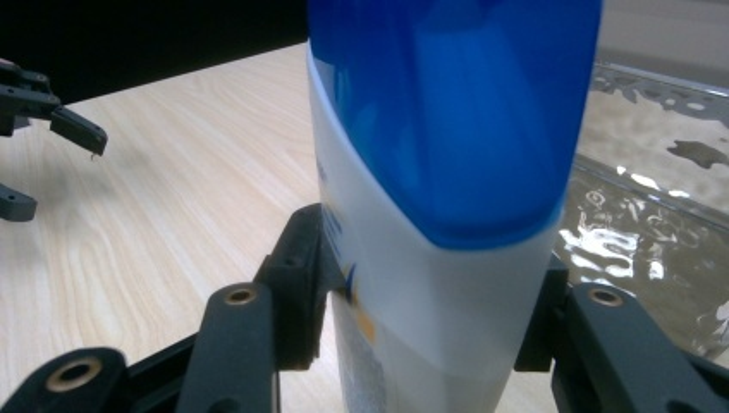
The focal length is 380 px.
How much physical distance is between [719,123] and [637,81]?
60 mm

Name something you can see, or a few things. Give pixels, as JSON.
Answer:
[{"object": "bottle", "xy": [439, 214]}]

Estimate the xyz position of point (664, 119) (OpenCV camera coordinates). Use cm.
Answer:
(22.9, -6.6, 28.3)

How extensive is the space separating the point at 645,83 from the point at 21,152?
1.849 ft

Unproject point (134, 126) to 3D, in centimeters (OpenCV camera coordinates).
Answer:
(-24.9, -8.7, 40.5)

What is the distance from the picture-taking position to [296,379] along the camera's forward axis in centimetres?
18.6

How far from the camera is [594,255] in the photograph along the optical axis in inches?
9.46

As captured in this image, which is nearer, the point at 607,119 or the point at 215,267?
the point at 215,267

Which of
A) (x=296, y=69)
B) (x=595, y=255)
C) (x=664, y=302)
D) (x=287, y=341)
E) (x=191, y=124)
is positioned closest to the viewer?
(x=287, y=341)

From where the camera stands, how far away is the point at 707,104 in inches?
10.35

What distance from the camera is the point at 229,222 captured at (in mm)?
278

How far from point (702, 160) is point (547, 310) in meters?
0.297

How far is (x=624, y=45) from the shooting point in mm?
1365

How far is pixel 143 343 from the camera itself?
203mm

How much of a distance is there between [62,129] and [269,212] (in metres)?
0.177

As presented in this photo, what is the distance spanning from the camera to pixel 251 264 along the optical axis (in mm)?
246

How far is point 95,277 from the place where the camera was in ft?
0.788

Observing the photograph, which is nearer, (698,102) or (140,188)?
(698,102)
